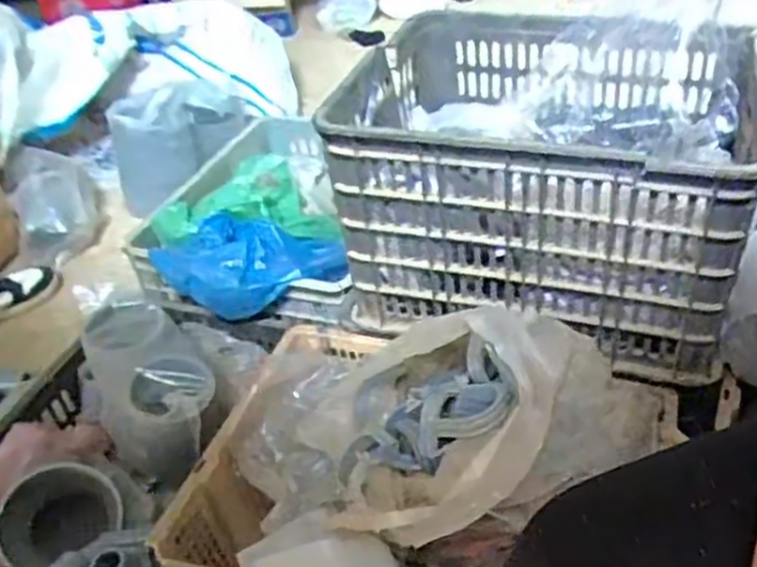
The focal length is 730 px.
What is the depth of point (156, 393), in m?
0.85
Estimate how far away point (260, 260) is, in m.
0.96
